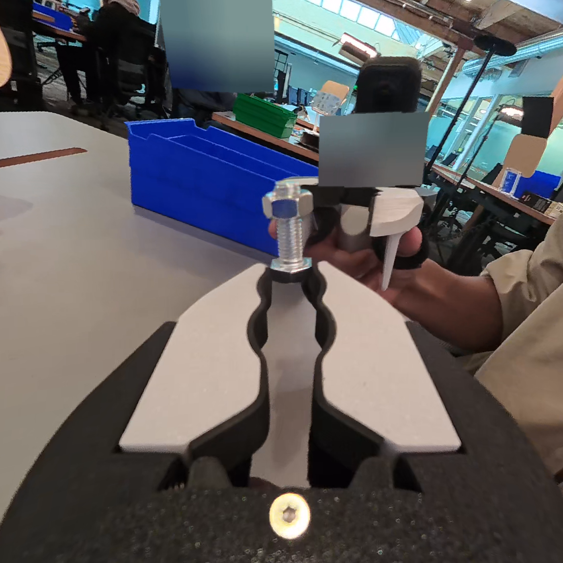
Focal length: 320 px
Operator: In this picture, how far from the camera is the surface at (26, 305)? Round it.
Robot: 0.26 meters
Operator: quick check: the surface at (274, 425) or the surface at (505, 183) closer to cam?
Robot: the surface at (274, 425)
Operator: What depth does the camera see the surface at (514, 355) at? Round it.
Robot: 0.34 meters
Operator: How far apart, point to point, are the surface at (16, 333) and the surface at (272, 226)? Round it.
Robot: 0.19 meters
